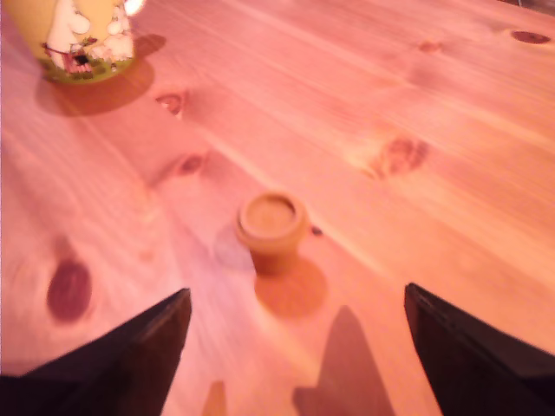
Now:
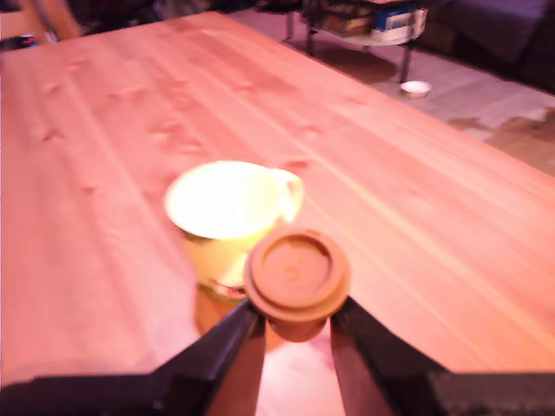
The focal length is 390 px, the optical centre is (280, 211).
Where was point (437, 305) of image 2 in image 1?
[288, 63]
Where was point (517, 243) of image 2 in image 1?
[373, 16]
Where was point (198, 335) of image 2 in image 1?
[36, 111]
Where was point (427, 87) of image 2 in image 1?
out of view
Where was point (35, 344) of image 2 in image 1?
out of view
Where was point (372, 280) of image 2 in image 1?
[227, 54]
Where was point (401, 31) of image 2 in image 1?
out of view
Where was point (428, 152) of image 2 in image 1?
out of view
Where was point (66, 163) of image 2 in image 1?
out of view
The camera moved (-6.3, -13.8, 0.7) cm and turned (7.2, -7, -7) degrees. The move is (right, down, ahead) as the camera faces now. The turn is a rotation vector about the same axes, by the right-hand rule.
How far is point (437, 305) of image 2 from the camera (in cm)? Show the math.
Match in image 1: (288, 63)
Lens distortion: small
Corrected for the turn = (288, 63) rotated by (-7.2, 7, 7) degrees = (349, 120)
Disparity in y = 120 - 305 = -185 px
Pixels from centre = 120 - 211 = -91 px
Depth = (focal length * move down - pixels from centre * move ahead) / disparity = (390 * (-13.8) - (-91) * 0.7) / (-185) = (-5382 - (-63.7)) / (-185) = -5318.3 / (-185) = 28.7 cm
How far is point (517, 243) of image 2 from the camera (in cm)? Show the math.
Match in image 1: (373, 16)
Lens distortion: small
Corrected for the turn = (373, 16) rotated by (-7.2, 7, 7) degrees = (439, 83)
Disparity in y = 83 - 243 = -160 px
Pixels from centre = 83 - 211 = -128 px
Depth = (focal length * move down - pixels from centre * move ahead) / disparity = (390 * (-13.8) - (-128) * 0.7) / (-160) = (-5382 - (-89.6)) / (-160) = -5292.4 / (-160) = 33.1 cm
